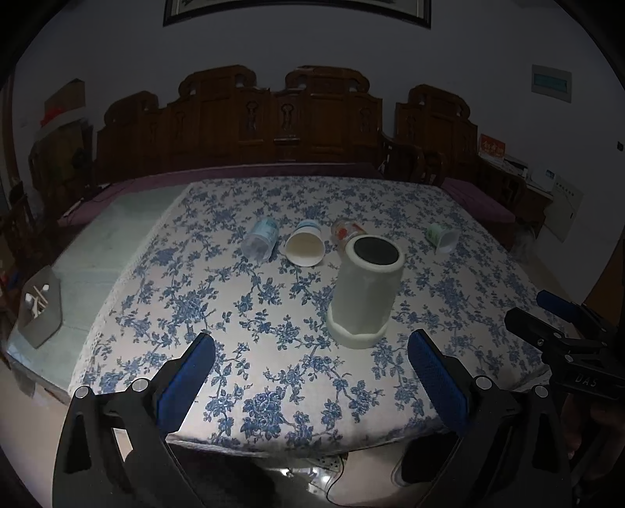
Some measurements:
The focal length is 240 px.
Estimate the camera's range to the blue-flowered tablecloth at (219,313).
about 0.346 metres

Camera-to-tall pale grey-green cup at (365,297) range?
about 0.258 metres

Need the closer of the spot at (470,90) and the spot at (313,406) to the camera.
the spot at (313,406)

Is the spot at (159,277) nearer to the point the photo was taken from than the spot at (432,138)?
yep

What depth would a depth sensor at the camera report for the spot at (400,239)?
about 0.537 metres

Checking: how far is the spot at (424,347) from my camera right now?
about 0.096 metres

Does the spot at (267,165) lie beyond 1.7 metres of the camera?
nope

